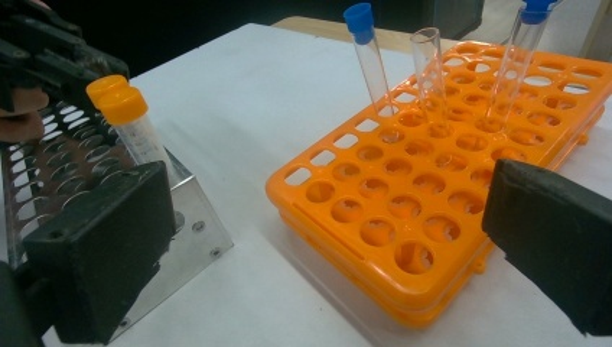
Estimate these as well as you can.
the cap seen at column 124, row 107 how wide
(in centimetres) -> 2.0 centimeters.
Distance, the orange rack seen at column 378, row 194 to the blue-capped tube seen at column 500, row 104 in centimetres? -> 9.8 centimeters.
